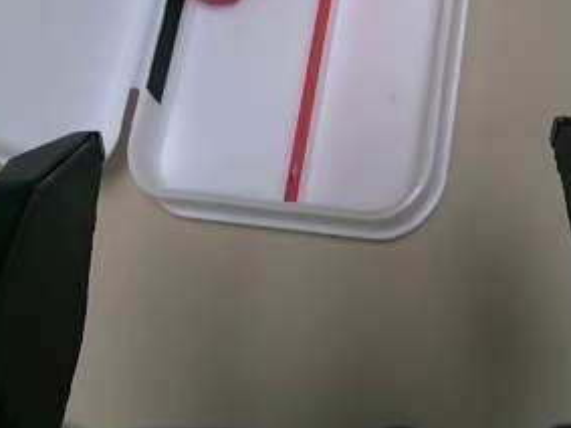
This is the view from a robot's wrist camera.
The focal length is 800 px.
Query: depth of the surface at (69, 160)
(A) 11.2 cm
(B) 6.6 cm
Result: (A)
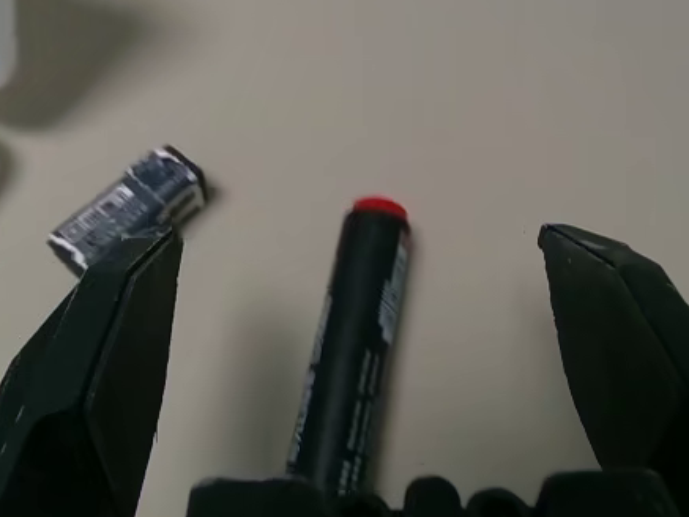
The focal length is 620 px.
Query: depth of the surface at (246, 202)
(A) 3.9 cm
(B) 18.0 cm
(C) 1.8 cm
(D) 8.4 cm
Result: (B)
